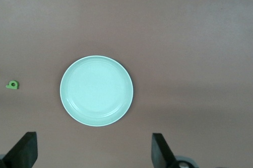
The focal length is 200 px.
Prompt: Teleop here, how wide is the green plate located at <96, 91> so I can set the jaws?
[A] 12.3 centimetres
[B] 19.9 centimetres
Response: B

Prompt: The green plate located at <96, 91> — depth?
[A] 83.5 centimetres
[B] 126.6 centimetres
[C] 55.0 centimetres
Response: C

